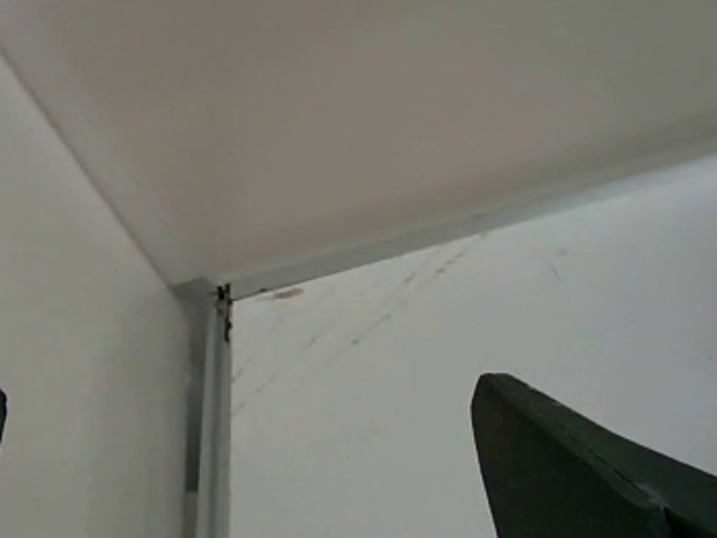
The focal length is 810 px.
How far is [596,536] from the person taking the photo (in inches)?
3.89

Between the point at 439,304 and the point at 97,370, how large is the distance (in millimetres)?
295

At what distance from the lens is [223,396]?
2.487 ft

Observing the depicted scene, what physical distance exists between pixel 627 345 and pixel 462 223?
197 millimetres

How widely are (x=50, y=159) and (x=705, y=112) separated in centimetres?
54.0

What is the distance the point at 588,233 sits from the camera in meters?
0.709

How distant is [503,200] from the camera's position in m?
0.756

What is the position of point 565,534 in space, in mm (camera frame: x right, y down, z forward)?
(27, 35, 108)

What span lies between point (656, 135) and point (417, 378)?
0.953 ft

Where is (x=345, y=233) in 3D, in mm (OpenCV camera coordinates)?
(-14, -33, 775)

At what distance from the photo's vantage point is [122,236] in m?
0.740

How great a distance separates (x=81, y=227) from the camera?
2.168 feet

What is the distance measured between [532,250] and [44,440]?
16.95 inches

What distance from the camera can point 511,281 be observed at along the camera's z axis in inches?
27.62

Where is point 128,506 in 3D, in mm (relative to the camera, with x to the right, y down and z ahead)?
(-184, 190, 624)

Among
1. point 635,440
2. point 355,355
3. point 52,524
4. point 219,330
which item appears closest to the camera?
point 52,524

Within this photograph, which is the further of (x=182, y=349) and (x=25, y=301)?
(x=182, y=349)

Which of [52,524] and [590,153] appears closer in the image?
[52,524]

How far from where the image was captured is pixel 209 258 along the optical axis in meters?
0.789

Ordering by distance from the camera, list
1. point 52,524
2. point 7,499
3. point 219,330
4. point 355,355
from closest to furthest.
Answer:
point 7,499 → point 52,524 → point 355,355 → point 219,330

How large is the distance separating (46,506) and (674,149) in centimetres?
58.3

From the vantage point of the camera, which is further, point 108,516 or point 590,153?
point 590,153

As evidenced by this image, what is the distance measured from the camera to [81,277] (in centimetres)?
63.9
